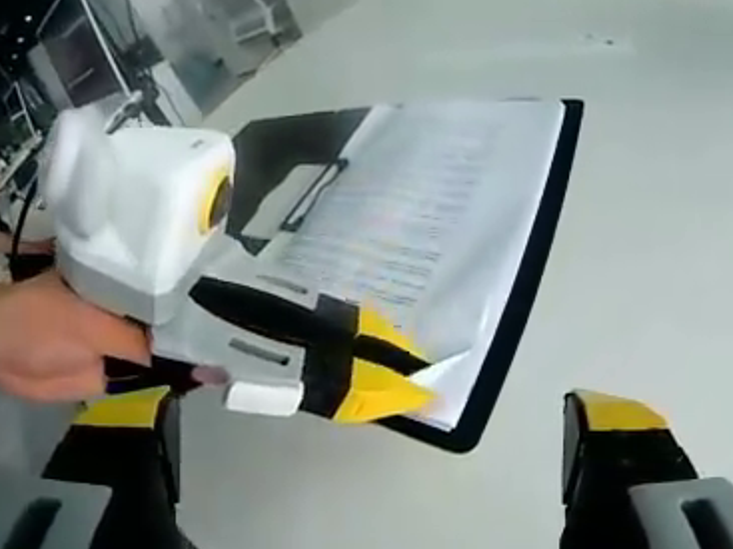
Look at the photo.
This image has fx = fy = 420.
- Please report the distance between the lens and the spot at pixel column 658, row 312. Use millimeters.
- 193 mm
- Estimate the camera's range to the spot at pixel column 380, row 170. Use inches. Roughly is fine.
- 14 in
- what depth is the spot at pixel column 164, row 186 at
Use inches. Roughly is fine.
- 5 in
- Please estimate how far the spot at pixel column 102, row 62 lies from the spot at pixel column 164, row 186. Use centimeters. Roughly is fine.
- 63 cm
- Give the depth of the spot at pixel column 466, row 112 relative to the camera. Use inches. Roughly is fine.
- 15 in
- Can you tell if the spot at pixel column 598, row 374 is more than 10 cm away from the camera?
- Yes
